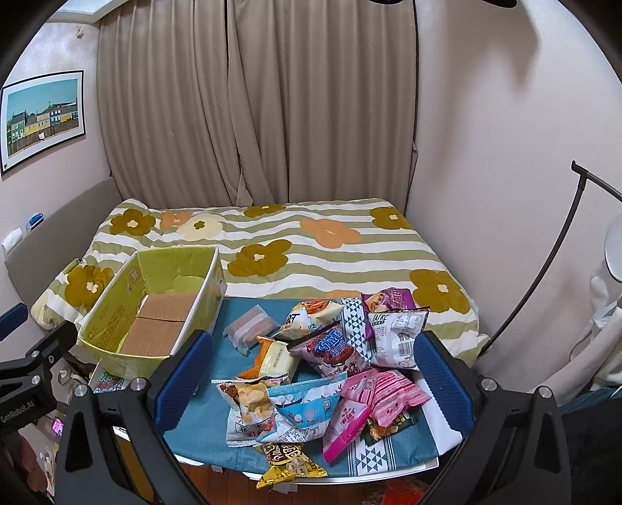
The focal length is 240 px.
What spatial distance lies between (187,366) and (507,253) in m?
0.990

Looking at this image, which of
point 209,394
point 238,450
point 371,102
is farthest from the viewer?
point 371,102

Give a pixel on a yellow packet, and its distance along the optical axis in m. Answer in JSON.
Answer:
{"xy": [292, 466], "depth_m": 0.208}

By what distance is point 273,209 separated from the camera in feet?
4.389

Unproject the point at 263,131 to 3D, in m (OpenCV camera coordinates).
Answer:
(-0.289, -0.825, 1.289)

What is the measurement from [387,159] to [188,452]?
170.9 centimetres

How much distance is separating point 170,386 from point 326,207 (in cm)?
134.9

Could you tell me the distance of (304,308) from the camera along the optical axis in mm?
419

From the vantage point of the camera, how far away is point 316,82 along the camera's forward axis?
1.131 metres

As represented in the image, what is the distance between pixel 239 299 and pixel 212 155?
1.195 metres

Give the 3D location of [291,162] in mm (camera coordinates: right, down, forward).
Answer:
(-124, -660, 1440)

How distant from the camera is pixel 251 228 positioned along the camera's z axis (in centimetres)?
119.0

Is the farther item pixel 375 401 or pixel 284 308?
pixel 284 308

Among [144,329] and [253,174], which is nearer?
[144,329]

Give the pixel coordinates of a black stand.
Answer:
(540, 276)

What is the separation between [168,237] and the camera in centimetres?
111.1

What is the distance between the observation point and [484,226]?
2.629 ft

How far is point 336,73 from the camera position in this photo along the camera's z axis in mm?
1119

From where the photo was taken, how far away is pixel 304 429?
0.765ft

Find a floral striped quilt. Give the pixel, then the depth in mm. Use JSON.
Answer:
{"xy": [311, 241], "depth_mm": 1026}
